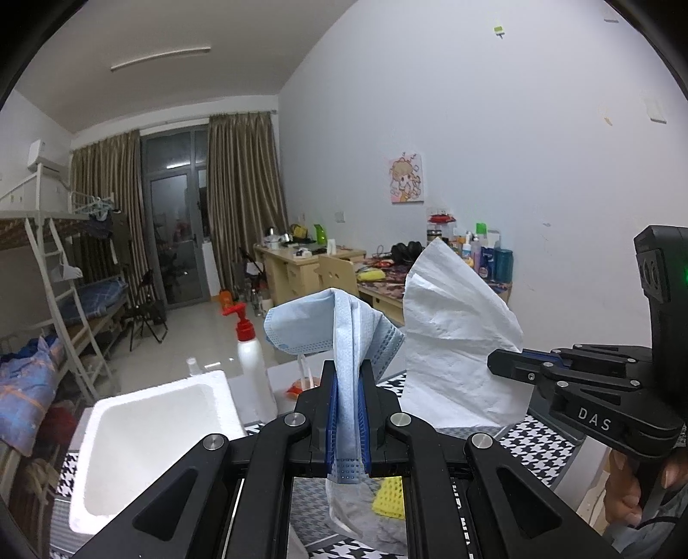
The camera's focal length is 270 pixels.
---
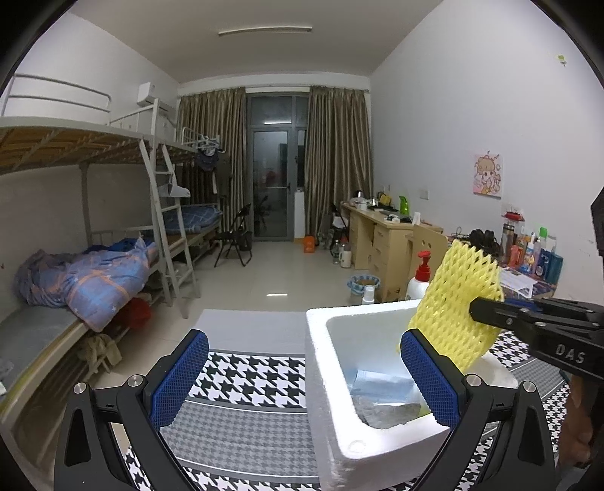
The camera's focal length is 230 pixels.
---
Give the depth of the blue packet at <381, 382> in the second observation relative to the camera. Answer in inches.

About 10.3 inches

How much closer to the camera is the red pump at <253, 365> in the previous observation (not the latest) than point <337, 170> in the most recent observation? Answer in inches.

126.4 inches

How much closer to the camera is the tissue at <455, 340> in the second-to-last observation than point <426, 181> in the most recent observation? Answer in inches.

72.9 inches

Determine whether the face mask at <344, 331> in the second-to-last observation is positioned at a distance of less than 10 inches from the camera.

Yes

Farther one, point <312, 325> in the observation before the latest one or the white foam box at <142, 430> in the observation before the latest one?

The white foam box at <142, 430> in the observation before the latest one

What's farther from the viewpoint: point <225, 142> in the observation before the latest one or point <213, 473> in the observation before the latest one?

Point <225, 142> in the observation before the latest one

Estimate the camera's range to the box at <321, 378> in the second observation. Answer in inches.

About 6.5 inches

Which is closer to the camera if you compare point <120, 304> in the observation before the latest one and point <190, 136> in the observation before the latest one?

Point <120, 304> in the observation before the latest one

